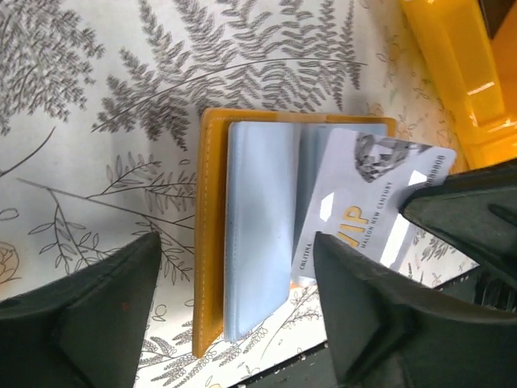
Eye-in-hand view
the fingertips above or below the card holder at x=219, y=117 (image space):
Below.
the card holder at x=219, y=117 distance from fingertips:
5 centimeters.
